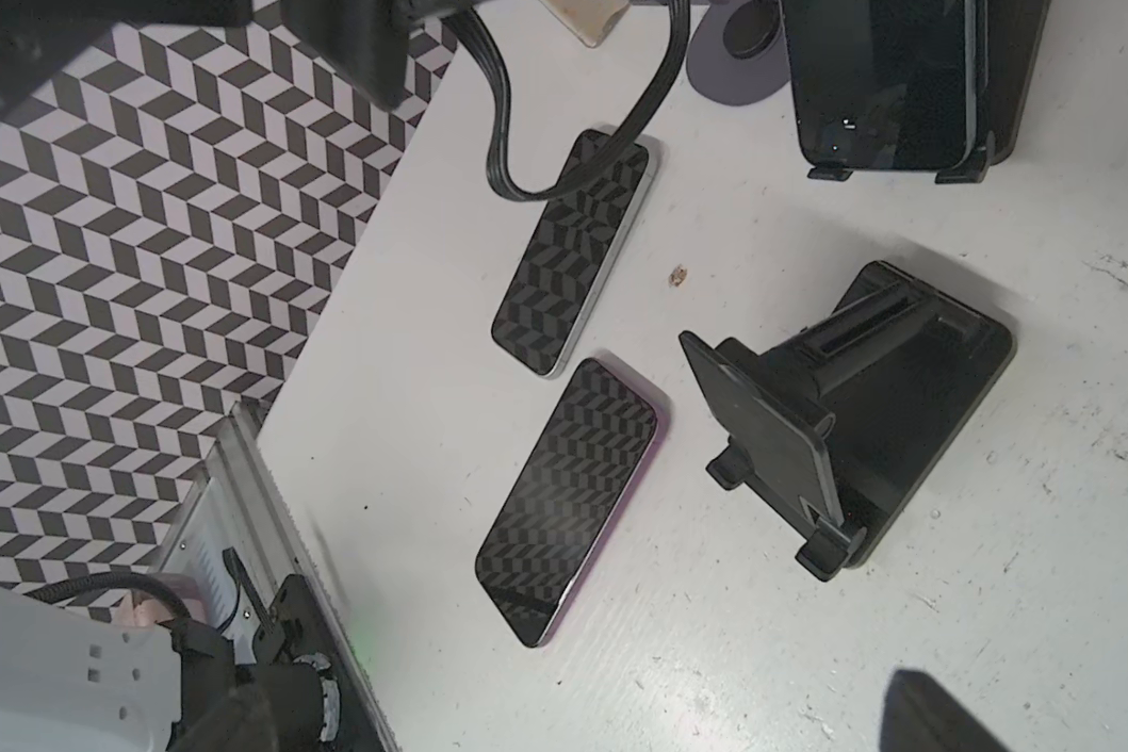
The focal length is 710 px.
How long is it, the dark phone at pixel (597, 439)? Use cm.
14.3 centimetres

Please compute the straight-line distance between the dark phone at pixel (597, 439) and the black stand at pixel (873, 355). Use cm.
16.6 centimetres

